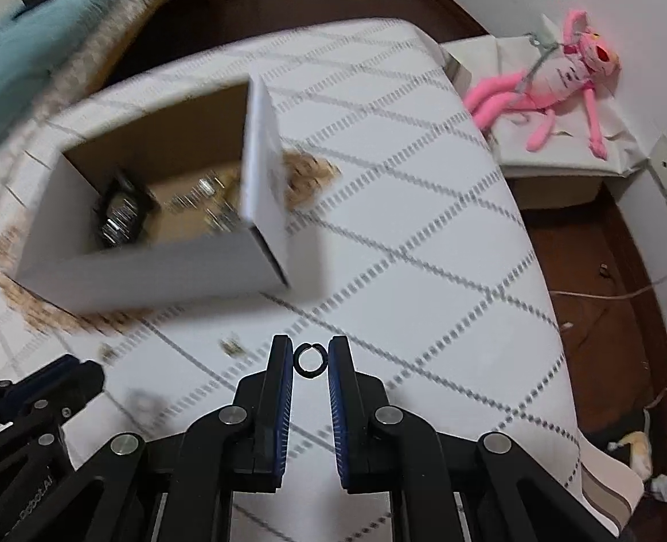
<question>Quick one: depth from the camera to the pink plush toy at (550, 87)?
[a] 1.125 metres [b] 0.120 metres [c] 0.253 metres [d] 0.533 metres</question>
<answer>[d] 0.533 metres</answer>
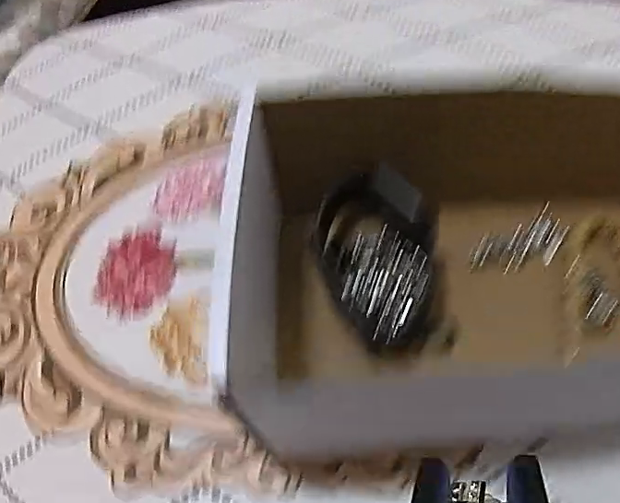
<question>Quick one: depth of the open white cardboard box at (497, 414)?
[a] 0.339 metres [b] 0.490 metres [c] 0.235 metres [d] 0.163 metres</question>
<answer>[d] 0.163 metres</answer>
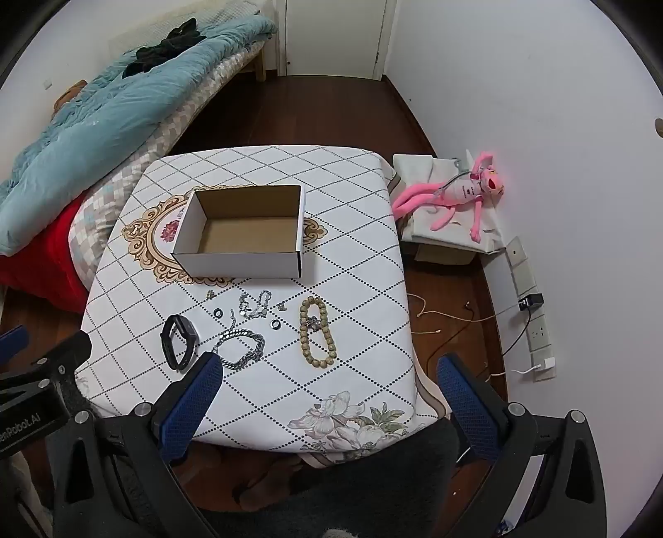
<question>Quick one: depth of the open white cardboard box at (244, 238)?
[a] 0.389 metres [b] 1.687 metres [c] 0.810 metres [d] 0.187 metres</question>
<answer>[a] 0.389 metres</answer>
